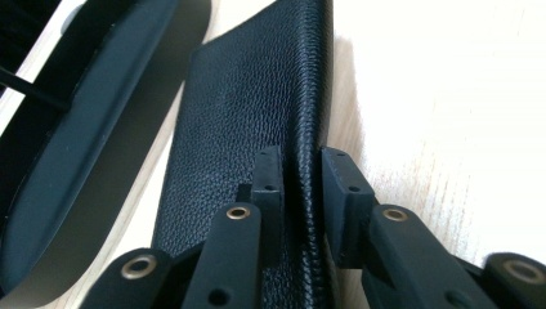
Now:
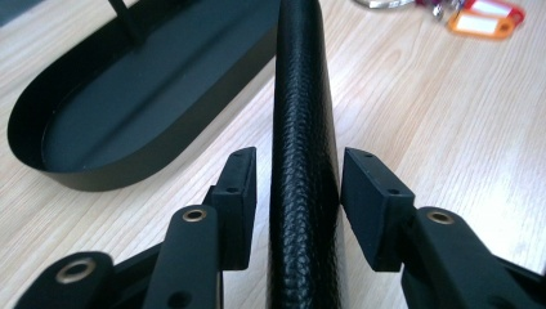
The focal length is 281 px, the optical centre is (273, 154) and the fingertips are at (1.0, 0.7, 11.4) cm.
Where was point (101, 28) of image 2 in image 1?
[15, 114]
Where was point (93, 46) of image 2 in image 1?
[25, 132]
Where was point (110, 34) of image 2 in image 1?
[31, 115]
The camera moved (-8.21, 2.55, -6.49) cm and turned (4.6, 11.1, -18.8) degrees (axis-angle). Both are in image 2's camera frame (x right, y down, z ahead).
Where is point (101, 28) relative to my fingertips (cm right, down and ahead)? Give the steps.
Same point in image 1: (15, 114)
Lens distortion: small
Without the rotation = (15, 114) rotated by (-4.6, -11.1, 18.8) degrees = (-68, 23)
Parallax in x = -68 - 101 = -169 px
Pixels from centre = -68 - 273 = -341 px
Depth = (focal length * move right - pixels from centre * move ahead) / parallax = (281 * (-8.21) - (-341) * (-6.49)) / (-169) = (-2307.01 - 2213.09) / (-169) = -4520.1 / (-169) = 26.7 cm
Right of the camera: about -16.6 cm
Down from the camera: about -12.1 cm
From the fingertips = (right, down, depth) - fingertips = (-16.6, -12.1, 26.7) - (1.0, 0.7, 11.4) = (-17.6, -12.8, 15.3) cm
Between the fingers? no
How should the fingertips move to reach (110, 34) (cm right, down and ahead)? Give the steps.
Same point in image 1: (31, 115)
Lens distortion: small
Without the rotation = (31, 115) rotated by (-4.6, -11.1, 18.8) degrees = (-47, 32)
Parallax in x = -47 - 110 = -157 px
Pixels from centre = -47 - 273 = -320 px
Depth = (focal length * move right - pixels from centre * move ahead) / parallax = (281 * (-8.21) - (-320) * (-6.49)) / (-157) = (-2307.01 - 2076.8) / (-157) = -4383.81 / (-157) = 27.9 cm
Right of the camera: about -16.4 cm
Down from the camera: about -12.2 cm
From the fingertips = (right, down, depth) - fingertips = (-16.4, -12.2, 27.9) - (1.0, 0.7, 11.4) = (-17.4, -12.9, 16.5) cm
Between the fingers? no
